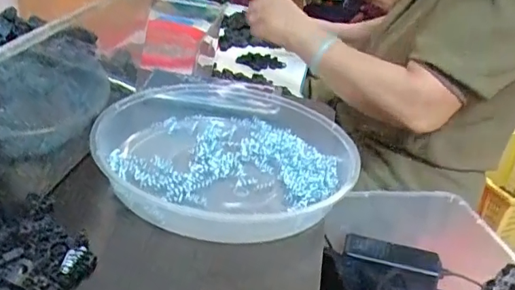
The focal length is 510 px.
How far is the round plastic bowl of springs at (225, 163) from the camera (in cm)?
49.3
